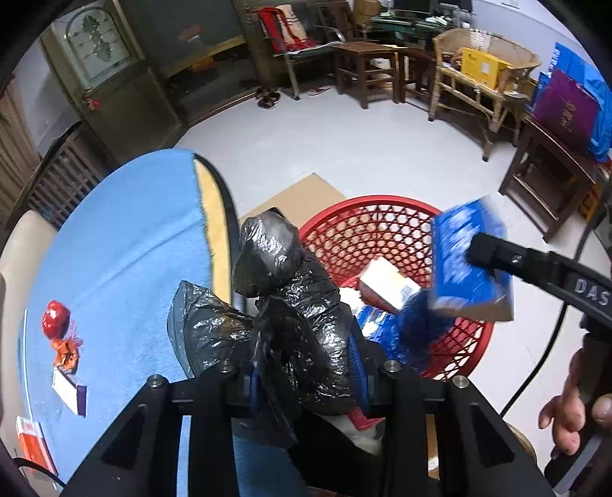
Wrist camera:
distance from the spot at pixel [133, 117] to the round tabletop at [115, 245] is roughly one hundred eighty-seven centimetres
The depth of the round tabletop at [115, 245] exceeds that of the knotted black plastic bag at [283, 306] by eighteen centimetres.
The distance from the camera to the spot at pixel [386, 100] comes out to one hundred forty-eight centimetres.
The depth at the spot at pixel [358, 71] is one hundred nineteen centimetres.
Measured from the camera, the closer of the spot at pixel [463, 273] and the spot at pixel [451, 174] is the spot at pixel [463, 273].
